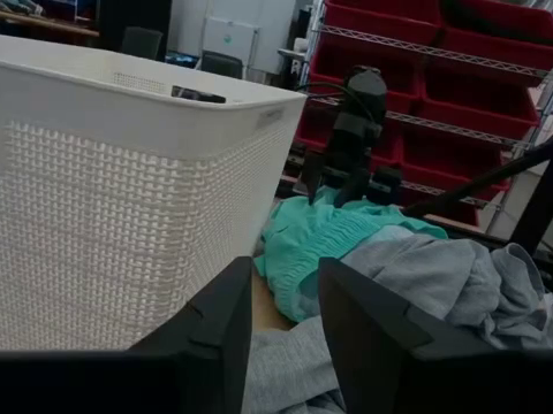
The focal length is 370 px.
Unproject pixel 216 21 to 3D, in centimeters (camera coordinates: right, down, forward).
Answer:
(-71.9, -220.3, 438.6)

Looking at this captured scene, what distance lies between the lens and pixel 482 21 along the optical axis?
1.512 m

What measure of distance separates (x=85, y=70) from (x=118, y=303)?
0.406m

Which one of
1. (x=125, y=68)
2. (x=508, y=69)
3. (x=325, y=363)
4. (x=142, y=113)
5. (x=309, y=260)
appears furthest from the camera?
(x=508, y=69)

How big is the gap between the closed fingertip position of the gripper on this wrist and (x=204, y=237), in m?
0.109

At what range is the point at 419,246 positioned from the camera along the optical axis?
1.264ft

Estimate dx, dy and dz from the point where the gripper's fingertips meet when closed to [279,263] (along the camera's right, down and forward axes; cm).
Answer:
(-0.1, 4.4, 30.7)

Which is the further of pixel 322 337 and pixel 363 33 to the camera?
pixel 363 33

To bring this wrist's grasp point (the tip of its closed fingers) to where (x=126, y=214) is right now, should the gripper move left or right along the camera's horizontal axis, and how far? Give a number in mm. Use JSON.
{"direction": "left", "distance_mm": 73}

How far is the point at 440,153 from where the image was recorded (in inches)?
69.61

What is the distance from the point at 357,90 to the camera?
1.870 feet

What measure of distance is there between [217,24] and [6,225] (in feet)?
15.674

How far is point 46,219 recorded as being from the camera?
0.177 m

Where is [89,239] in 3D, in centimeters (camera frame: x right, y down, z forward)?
(-9.2, 1.6, 17.7)

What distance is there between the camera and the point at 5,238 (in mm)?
187

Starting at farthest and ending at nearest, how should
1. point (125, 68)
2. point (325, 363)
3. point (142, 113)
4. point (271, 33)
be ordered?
point (271, 33)
point (125, 68)
point (325, 363)
point (142, 113)

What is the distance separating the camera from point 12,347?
21.6cm

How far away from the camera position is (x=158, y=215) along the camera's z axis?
167 mm

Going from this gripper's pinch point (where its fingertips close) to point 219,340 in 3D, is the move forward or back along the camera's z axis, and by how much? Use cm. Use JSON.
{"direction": "back", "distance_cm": 5.0}

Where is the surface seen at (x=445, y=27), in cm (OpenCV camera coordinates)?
(65.3, -69.9, 148.3)

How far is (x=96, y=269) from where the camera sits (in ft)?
0.601

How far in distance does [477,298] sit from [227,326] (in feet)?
1.148

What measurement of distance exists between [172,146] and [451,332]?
0.125 metres

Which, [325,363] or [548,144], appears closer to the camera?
[325,363]

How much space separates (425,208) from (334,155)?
283mm

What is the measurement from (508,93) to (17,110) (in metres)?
1.960

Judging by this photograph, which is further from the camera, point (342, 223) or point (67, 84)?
point (342, 223)
